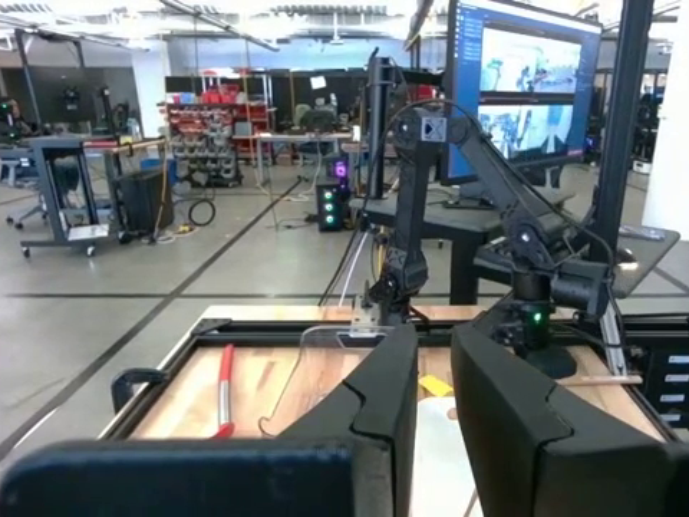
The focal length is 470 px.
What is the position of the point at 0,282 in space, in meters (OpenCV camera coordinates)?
(-1.968, 0.138, 2.876)

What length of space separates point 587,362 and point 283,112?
4.249m

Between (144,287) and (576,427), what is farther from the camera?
(144,287)

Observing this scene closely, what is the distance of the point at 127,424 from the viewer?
574 millimetres

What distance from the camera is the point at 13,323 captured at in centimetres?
245.8

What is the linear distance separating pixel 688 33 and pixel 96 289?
12.929 ft

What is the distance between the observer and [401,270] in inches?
29.45

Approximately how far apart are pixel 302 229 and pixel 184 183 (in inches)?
67.25

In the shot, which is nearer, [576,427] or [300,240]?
[576,427]

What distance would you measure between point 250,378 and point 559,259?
0.442m

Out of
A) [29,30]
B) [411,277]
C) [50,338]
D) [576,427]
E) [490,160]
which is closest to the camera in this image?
[576,427]

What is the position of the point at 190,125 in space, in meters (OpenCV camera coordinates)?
(-1.369, -1.192, 4.336)

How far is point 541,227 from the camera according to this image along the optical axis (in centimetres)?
55.7

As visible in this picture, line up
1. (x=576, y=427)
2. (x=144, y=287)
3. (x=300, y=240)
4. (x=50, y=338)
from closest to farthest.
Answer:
(x=576, y=427) → (x=50, y=338) → (x=144, y=287) → (x=300, y=240)

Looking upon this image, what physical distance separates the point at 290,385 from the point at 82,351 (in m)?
1.945

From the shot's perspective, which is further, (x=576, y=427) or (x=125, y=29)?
(x=125, y=29)

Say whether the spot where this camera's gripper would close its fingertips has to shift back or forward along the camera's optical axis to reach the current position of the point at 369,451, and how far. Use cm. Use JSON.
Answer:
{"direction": "back", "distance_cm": 6.7}

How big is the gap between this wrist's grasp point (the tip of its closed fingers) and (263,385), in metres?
0.561

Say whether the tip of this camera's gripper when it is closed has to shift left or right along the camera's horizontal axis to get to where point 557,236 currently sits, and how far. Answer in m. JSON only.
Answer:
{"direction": "right", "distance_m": 0.251}

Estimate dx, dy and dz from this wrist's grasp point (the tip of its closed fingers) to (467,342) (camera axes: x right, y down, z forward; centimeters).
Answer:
(0.3, -0.3, -1.6)

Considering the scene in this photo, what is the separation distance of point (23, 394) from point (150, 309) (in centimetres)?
67.8

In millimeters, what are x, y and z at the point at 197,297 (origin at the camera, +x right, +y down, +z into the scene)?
(-791, 215, 2622)

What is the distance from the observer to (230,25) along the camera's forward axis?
4.284m

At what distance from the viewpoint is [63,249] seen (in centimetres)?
330.1

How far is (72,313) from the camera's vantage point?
2.524 meters

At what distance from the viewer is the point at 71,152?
3.406 m

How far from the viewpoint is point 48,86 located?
3870 millimetres
